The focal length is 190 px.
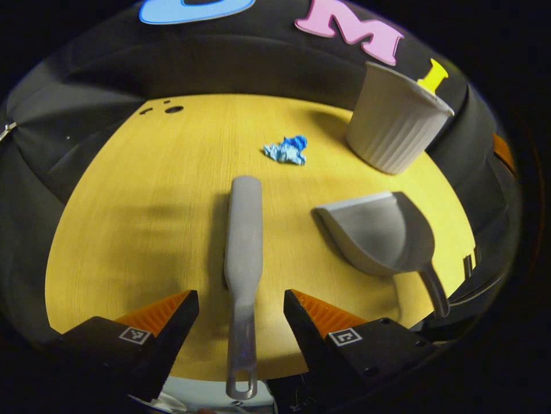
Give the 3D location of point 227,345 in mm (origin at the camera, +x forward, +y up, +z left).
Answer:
(135, -165, 41)

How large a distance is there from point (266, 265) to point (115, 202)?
24.6 cm

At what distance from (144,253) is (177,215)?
7.1 centimetres

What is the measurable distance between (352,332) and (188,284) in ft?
0.556

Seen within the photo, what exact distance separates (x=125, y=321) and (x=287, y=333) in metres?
0.163

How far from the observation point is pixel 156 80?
332 millimetres

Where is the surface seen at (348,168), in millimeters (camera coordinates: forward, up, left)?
(338, 84, -146)

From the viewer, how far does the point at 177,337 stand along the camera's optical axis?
0.232 feet

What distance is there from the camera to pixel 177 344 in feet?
0.220

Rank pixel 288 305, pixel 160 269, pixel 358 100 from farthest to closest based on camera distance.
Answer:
pixel 358 100 → pixel 160 269 → pixel 288 305

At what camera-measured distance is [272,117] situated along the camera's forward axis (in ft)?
1.319

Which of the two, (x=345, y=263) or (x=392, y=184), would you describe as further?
(x=392, y=184)

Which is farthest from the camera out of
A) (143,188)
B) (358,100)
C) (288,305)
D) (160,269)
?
(358,100)

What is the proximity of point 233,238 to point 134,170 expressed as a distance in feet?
0.786

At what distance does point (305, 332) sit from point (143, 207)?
0.252m

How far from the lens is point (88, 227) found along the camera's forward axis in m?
0.163

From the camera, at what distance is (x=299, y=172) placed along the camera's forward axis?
11.88 inches

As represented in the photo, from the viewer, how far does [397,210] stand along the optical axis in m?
0.291

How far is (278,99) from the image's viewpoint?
0.486m

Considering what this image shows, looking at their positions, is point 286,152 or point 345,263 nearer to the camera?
point 345,263

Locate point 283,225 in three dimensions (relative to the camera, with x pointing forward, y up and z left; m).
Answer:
(0.236, -0.026, -0.011)

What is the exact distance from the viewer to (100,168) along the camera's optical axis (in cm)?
22.7
